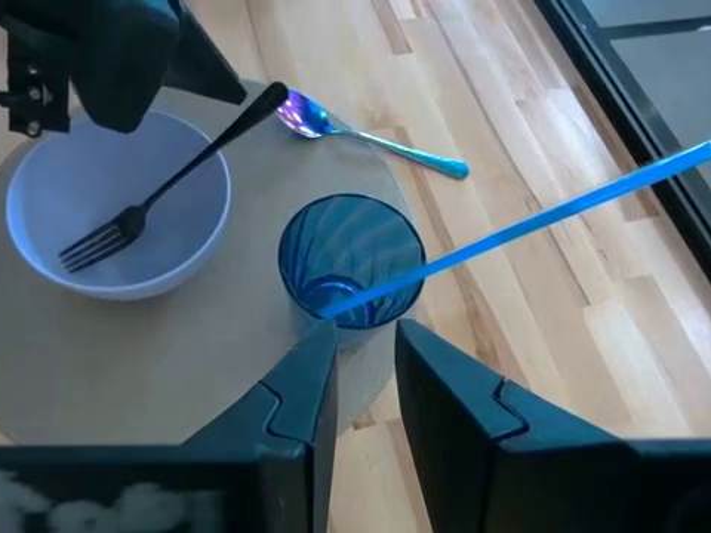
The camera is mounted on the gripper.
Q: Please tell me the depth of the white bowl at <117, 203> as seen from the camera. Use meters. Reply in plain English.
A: In camera coordinates, the white bowl at <117, 203> has a depth of 0.373 meters.
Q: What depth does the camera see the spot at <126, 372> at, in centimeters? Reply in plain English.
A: The range from the camera to the spot at <126, 372> is 34.5 centimeters.
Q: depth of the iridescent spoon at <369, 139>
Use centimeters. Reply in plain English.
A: The depth of the iridescent spoon at <369, 139> is 46.7 centimeters.
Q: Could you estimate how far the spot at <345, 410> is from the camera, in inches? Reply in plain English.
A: Looking through the camera, the spot at <345, 410> is about 14.1 inches away.
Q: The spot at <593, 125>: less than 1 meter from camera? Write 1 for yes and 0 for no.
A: 1
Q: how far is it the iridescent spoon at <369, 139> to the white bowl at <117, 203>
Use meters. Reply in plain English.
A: A string stretched from the iridescent spoon at <369, 139> to the white bowl at <117, 203> would measure 0.235 meters.
